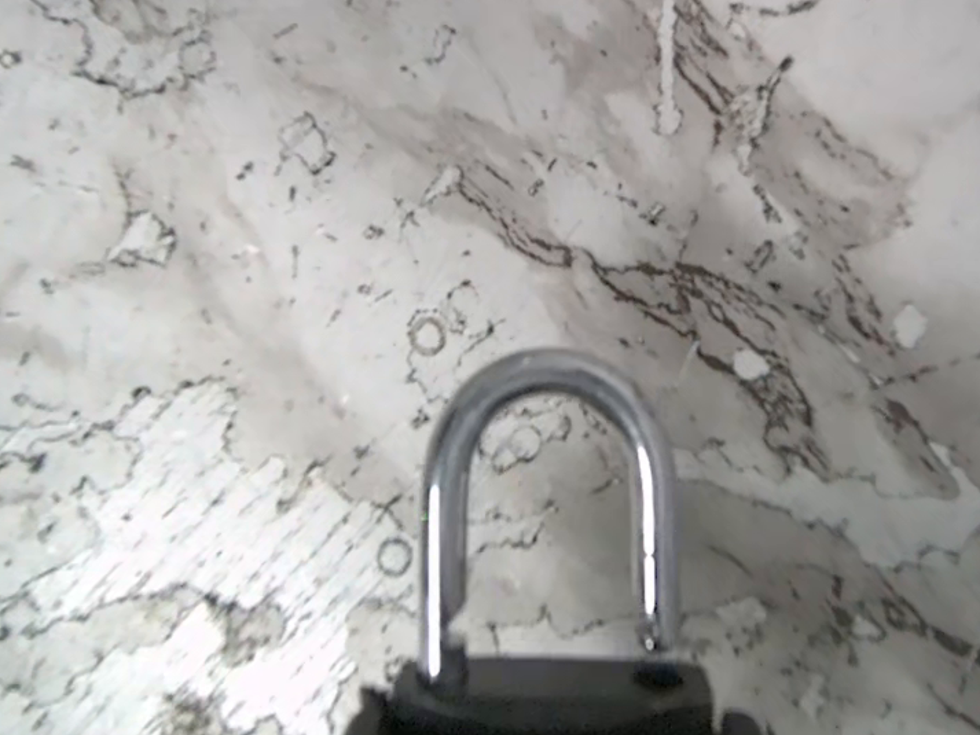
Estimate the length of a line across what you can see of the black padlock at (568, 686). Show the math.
Physical size ≈ 3.1 cm
Edge pixels: (392, 686), (708, 686)
Apparent size = 708 - 392 = 316 px
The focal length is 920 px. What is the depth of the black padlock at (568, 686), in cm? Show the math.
Depth = focal length × physical size / apparent size = 920 × 3.1 / 316 = 9.0 cm
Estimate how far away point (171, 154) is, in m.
0.143
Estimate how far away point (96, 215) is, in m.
0.142
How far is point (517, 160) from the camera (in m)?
0.140
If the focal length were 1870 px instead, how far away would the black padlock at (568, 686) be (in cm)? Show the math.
Depth = focal length × physical size / apparent size = 1870 × 3.1 / 316 = 18.3 cm
